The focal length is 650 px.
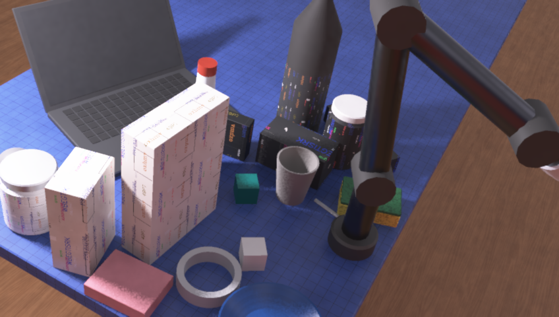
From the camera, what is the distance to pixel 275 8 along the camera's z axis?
1672mm

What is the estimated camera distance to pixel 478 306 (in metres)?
2.26

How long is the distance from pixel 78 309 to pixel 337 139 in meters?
1.21

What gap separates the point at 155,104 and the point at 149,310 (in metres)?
0.48

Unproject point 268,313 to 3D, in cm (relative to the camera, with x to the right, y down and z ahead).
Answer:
(-1.6, 22.6, 94.8)

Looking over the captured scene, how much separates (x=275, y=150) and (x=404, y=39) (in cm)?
42.7

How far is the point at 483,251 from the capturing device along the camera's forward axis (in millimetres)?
2464

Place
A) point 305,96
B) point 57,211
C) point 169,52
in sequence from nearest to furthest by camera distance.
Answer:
point 57,211
point 305,96
point 169,52

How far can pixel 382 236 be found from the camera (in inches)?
43.65

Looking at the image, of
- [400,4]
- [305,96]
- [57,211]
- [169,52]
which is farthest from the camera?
[169,52]

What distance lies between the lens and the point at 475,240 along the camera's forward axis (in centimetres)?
250.6

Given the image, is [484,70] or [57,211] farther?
[57,211]

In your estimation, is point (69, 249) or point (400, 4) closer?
point (400, 4)

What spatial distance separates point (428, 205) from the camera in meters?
2.61

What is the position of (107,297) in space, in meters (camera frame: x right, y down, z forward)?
(-0.240, 0.194, 0.907)

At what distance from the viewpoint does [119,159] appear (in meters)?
1.14

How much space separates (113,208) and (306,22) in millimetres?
452

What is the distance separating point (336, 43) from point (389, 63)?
1.068 feet

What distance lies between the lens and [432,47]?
31.10 inches

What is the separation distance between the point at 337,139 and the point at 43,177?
509 millimetres

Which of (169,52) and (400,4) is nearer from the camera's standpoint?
(400,4)

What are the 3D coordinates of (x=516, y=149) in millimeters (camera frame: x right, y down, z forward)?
(293, -11, 802)

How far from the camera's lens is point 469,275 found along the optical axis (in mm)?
2360
